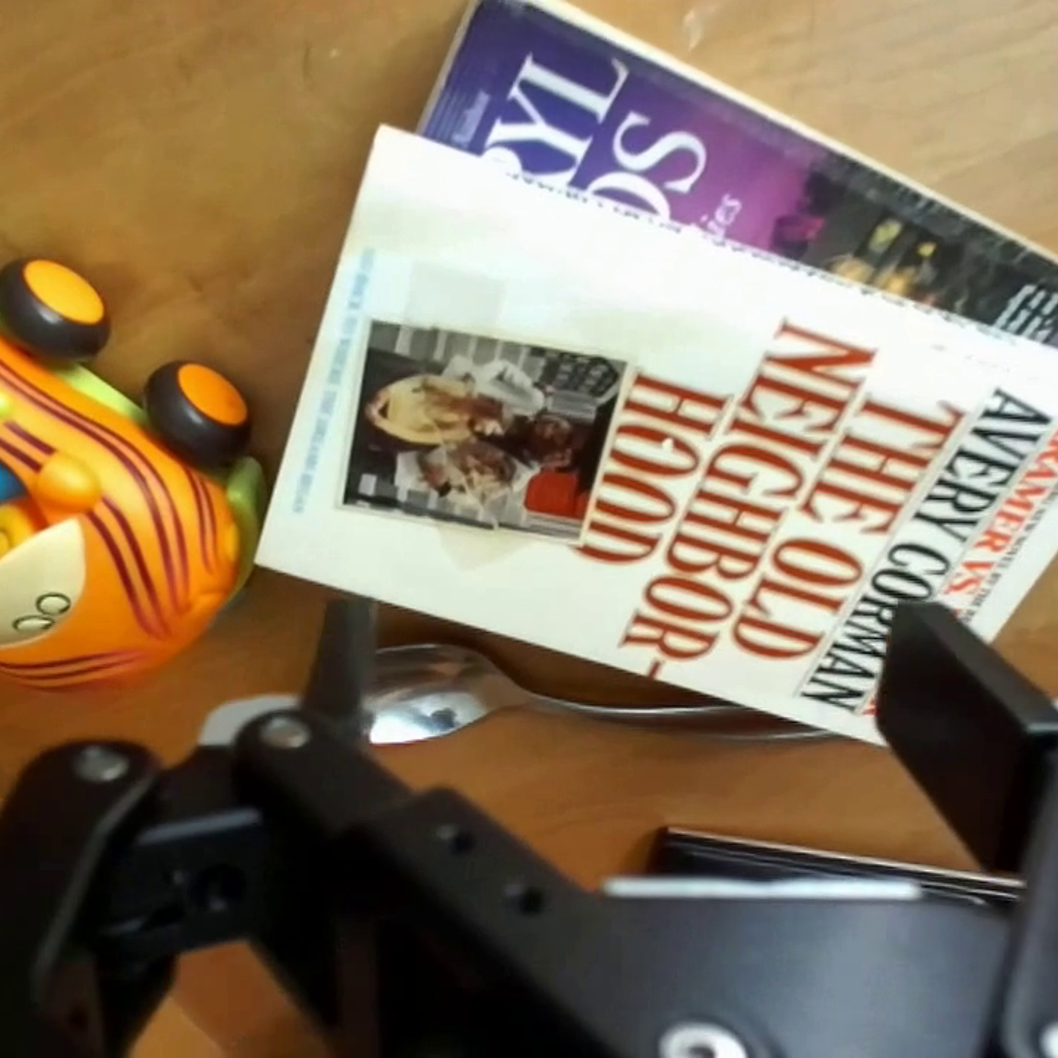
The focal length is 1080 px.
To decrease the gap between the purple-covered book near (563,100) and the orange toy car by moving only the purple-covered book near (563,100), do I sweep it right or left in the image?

Left

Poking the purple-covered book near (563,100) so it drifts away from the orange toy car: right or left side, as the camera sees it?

Left

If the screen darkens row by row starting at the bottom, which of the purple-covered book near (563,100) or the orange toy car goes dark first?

The orange toy car

